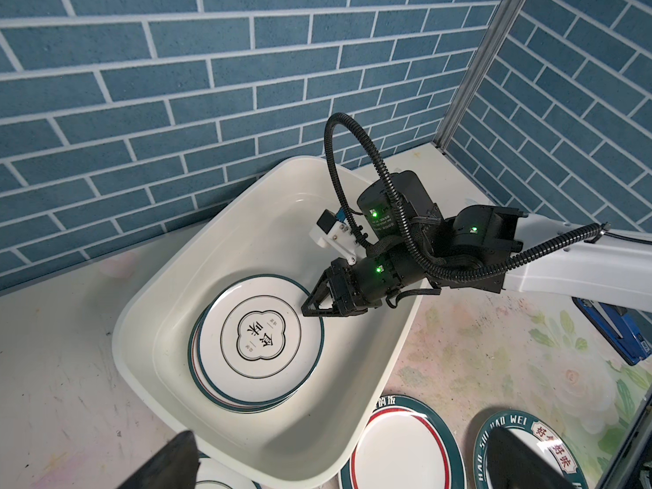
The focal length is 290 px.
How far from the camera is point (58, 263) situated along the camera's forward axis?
0.490 m

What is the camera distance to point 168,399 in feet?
1.174

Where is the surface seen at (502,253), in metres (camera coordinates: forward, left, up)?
(0.265, -0.164, -0.009)

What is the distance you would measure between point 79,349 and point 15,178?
0.217 m

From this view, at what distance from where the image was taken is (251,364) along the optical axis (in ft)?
1.365

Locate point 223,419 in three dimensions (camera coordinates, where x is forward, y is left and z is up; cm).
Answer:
(38.4, 13.6, -21.9)

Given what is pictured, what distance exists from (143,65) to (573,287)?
0.506 metres

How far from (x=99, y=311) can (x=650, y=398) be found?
0.976 meters

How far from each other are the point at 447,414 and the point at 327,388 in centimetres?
19.6

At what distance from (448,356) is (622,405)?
0.343m

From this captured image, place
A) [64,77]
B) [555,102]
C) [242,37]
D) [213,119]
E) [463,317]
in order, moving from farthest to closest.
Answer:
[555,102] > [463,317] > [213,119] > [242,37] > [64,77]

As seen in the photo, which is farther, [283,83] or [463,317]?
[463,317]

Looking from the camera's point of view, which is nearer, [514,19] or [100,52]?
[100,52]

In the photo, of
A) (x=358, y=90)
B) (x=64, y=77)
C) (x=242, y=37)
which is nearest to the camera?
(x=64, y=77)

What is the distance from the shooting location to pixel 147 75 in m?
0.386

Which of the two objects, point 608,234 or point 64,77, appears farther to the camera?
point 64,77

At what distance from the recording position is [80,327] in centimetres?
43.7

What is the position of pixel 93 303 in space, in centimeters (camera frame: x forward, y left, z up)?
(46.0, 35.1, -8.5)

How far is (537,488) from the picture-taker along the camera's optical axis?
0.206 ft

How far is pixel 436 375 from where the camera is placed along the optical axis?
47.1 cm

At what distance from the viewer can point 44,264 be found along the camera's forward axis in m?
0.477

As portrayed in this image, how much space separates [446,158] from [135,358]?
0.806 metres

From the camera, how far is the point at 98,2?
0.321 metres
